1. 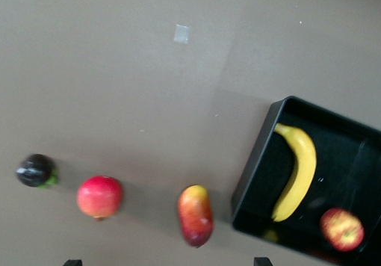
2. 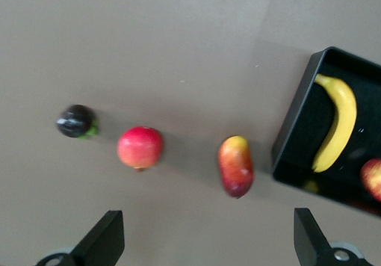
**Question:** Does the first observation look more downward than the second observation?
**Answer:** No.

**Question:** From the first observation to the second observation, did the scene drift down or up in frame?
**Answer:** Up.

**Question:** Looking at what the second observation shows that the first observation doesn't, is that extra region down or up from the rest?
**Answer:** Down.

